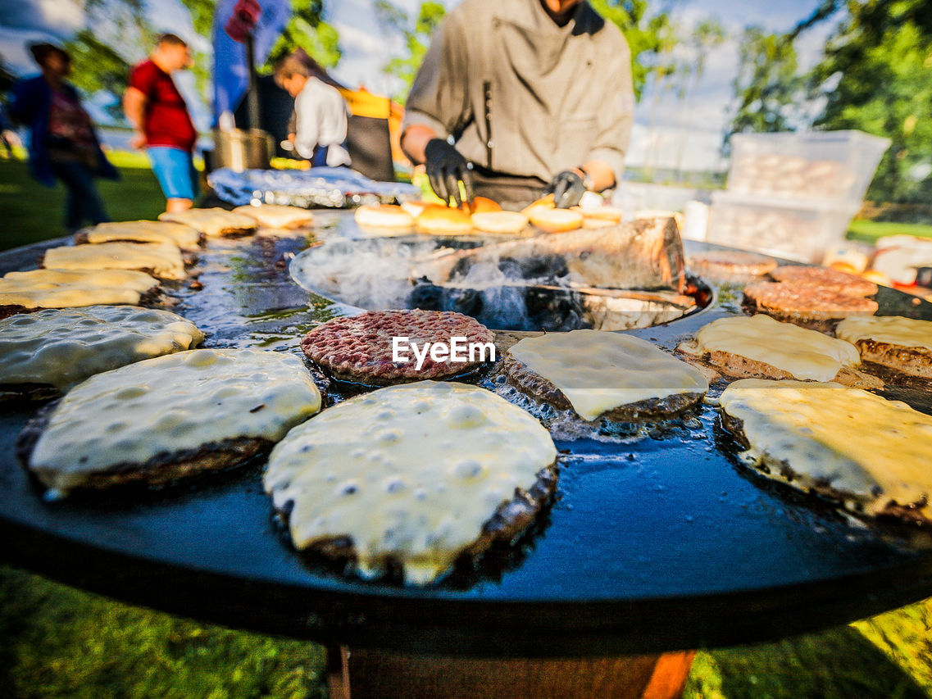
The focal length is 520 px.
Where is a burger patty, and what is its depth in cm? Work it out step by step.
Position in the image: (487, 537)
Endpoints: (306, 551), (552, 499)
Size in the image = √((552 - 306)² + (551 - 499)²) = 251 px
Actual size ≈ 9.2 cm
Distance from the camera = focal length · actual size / size in the image = 520 · 9.2 / 251 = 19.1 cm
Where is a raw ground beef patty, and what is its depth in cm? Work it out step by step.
Position in the image: (375, 346)
Endpoints: (302, 350), (491, 337)
Size in the image = √((491 - 302)² + (350 - 337)²) = 189 px
Actual size ≈ 10.7 cm
Distance from the camera = focal length · actual size / size in the image = 520 · 10.7 / 189 = 29.4 cm
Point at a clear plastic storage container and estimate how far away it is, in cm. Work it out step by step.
Position in the image: (804, 163)
Endpoints: (730, 165), (877, 163)
Size in the image = √((877 - 730)² + (165 - 163)²) = 147 px
Actual size ≈ 37.4 cm
Distance from the camera = focal length · actual size / size in the image = 520 · 37.4 / 147 = 132.3 cm
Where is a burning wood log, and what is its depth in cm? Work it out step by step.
Position in the image: (581, 256)
Endpoints: (415, 260), (682, 254)
Size in the image = √((682 - 415)² + (260 - 254)²) = 267 px
Actual size ≈ 23.5 cm
Distance from the camera = focal length · actual size / size in the image = 520 · 23.5 / 267 = 45.8 cm
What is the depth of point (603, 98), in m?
0.804
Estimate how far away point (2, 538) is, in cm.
17.5
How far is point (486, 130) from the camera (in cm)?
76.5
